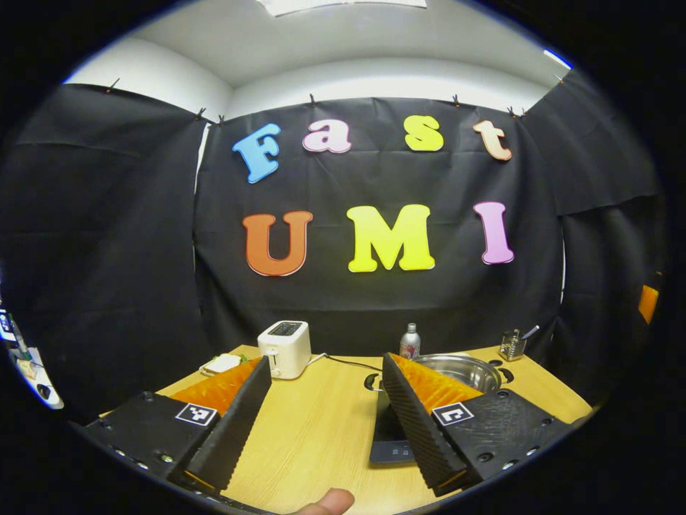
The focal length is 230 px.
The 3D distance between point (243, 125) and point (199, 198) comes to 20.3 inches.
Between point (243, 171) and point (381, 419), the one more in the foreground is point (381, 419).
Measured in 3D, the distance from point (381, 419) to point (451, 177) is 39.3 inches.
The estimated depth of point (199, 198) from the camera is 37.4 inches.
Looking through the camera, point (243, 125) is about 38.0 inches away.
